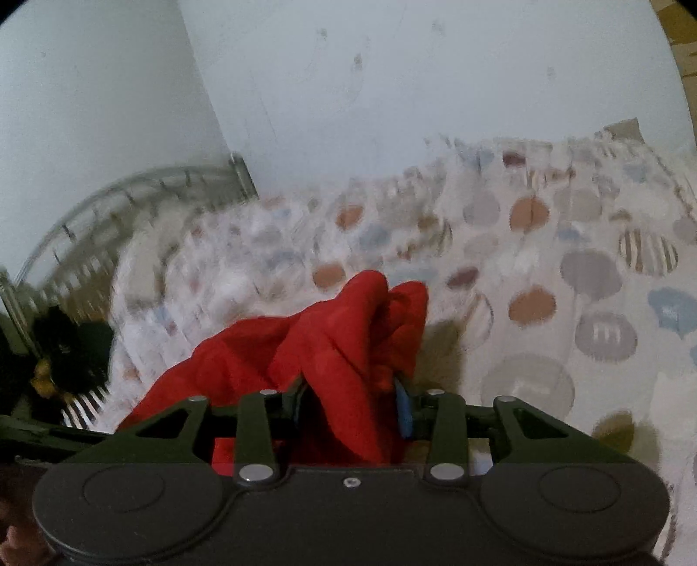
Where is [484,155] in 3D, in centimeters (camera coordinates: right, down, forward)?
(23.4, -25.7, 50.5)

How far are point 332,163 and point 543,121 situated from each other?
3.345 ft

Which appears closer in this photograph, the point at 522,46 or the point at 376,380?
the point at 376,380

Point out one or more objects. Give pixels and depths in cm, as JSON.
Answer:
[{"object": "red cloth", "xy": [349, 331], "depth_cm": 16.0}]

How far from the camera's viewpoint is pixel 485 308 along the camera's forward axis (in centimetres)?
29.7

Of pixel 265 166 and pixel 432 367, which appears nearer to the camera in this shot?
pixel 432 367

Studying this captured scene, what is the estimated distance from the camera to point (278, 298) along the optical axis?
495 millimetres

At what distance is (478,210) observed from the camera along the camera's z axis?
1.427ft

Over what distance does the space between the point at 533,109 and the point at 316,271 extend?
1.128 meters

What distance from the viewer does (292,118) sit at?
1.490 meters

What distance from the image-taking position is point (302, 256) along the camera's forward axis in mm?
571

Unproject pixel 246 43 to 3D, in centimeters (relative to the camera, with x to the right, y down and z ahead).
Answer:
(-59.4, -143.6, 132.9)

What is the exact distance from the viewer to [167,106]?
1.397 meters

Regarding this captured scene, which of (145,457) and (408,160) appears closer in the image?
(145,457)

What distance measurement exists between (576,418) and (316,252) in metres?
0.476

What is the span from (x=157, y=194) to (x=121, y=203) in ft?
0.681

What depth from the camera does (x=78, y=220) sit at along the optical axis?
3.406 ft

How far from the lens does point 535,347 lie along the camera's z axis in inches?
9.25
